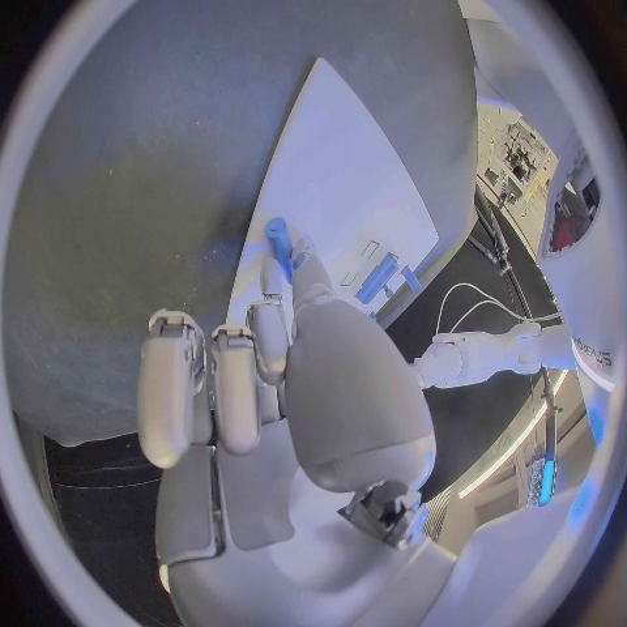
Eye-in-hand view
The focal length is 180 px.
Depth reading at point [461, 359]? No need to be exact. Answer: 12 in.
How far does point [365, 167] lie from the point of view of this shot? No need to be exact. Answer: 4 in.
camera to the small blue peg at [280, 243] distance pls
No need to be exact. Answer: 4 in.
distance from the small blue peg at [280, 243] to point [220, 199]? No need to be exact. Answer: 2 in.
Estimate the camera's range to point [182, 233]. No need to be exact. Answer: 3 in.
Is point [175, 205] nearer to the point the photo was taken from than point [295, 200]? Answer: Yes.
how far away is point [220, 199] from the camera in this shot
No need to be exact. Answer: 3 in.
